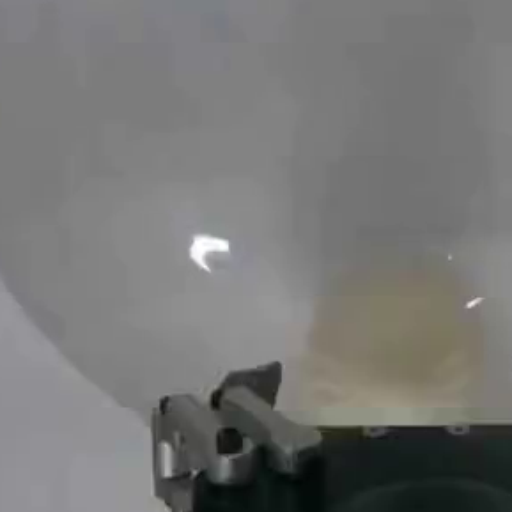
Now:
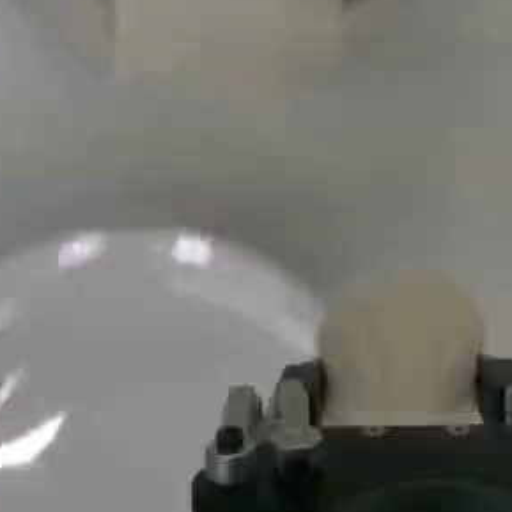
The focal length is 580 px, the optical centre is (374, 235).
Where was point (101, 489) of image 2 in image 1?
[311, 135]
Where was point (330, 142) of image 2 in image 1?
out of view
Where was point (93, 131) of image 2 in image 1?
out of view
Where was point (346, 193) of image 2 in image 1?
out of view
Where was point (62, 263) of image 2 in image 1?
out of view
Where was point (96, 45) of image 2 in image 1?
out of view
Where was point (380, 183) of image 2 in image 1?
out of view
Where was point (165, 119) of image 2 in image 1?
out of view
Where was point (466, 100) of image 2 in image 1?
out of view
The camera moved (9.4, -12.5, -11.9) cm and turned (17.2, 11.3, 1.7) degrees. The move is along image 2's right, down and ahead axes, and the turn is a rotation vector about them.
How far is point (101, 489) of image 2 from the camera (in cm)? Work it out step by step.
In image 1: (311, 135)
Lens distortion: small
Without the rotation = (311, 135) rotated by (-17.2, -11.3, -1.7) degrees = (191, 314)
Shift in y = 314 - 489 = -175 px
Pixels from centre = 314 - 235 = 79 px
Depth = (focal length * move down - pixels from centre * move ahead) / shift = (580 * (-12.5) - 79 * (-11.9)) / (-175) = (-7250 - (-940.1)) / (-175) = -6309.9 / (-175) = 36.1 cm
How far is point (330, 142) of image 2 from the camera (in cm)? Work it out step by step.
In image 1: out of view, so can't triangulate
Estimated depth ~ 41.6 cm
